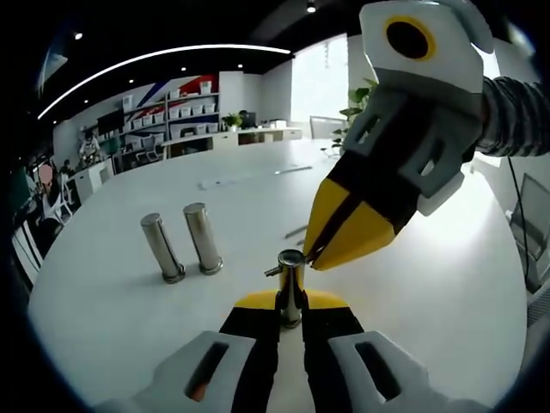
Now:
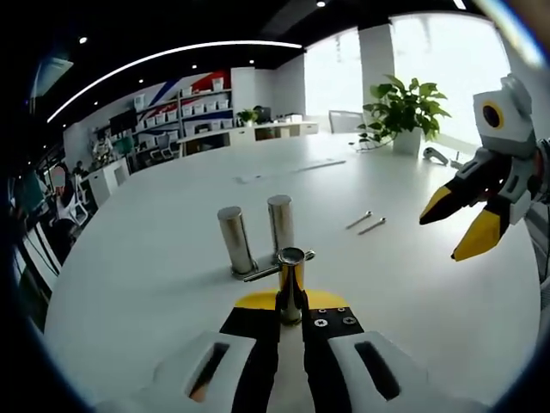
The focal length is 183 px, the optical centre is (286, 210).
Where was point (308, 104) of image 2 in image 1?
[293, 110]
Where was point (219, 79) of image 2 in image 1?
[207, 82]
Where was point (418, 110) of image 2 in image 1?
hidden
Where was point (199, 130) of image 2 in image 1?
[185, 133]
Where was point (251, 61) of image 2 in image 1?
[239, 65]
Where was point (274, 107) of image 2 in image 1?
[259, 112]
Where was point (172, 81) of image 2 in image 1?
[161, 82]
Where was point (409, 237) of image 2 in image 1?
hidden
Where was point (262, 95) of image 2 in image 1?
[248, 100]
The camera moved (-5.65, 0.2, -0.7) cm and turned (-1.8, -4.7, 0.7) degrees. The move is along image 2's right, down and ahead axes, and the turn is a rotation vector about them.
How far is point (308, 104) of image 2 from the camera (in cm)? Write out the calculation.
In image 1: (293, 110)
Lens distortion: too large to triangulate
Depth by eye ≈ 377.4 cm
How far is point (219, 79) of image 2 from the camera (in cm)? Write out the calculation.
In image 1: (207, 82)
Lens distortion: too large to triangulate
Depth by eye ≈ 376.0 cm
